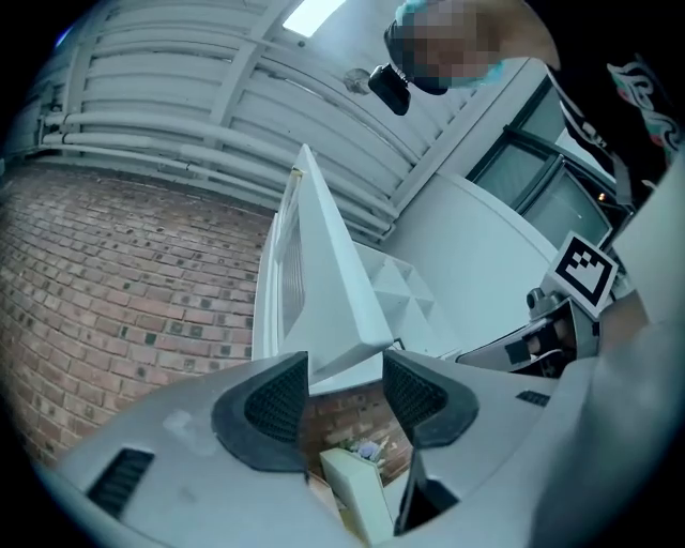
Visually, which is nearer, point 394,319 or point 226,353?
point 226,353

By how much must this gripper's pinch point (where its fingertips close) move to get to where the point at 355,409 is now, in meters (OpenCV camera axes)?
(0.038, 0.504, 0.439)

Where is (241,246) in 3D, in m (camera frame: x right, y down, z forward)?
(-0.561, -0.148, 0.785)

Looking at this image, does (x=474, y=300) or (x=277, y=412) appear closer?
(x=277, y=412)

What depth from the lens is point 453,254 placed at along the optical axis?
1178 millimetres

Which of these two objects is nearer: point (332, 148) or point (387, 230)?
point (332, 148)

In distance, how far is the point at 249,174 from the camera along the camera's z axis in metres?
0.962

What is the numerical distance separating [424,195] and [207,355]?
6.747 ft

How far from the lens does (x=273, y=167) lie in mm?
1039

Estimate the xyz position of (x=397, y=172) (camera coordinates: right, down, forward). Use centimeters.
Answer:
(58.6, -112.3, 157.5)

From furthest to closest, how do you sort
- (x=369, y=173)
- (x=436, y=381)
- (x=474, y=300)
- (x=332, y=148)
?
(x=369, y=173) > (x=332, y=148) > (x=474, y=300) > (x=436, y=381)

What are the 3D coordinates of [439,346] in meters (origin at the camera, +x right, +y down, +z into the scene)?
(0.433, 0.332, 0.643)

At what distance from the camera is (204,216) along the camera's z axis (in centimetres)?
74.9

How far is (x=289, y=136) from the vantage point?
107.9cm

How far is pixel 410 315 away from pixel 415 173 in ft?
5.106

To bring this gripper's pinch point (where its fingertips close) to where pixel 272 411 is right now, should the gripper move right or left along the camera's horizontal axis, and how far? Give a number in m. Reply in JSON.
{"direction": "left", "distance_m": 0.045}

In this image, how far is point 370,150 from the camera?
133.9 centimetres

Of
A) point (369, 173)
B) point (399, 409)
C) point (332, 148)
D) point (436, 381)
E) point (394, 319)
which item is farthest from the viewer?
point (369, 173)

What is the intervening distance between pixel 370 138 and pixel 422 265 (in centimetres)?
130.2

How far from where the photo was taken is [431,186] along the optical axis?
146.3cm

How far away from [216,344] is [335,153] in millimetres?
1645

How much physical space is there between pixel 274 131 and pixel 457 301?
199.2cm

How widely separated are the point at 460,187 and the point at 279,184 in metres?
1.556

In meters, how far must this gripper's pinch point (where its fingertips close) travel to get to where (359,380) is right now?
0.295

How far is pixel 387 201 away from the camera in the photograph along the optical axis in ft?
5.441

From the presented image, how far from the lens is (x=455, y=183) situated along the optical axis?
1239mm

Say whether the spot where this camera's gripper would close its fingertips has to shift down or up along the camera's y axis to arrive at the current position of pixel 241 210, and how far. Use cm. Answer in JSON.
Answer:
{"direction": "up", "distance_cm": 50.0}
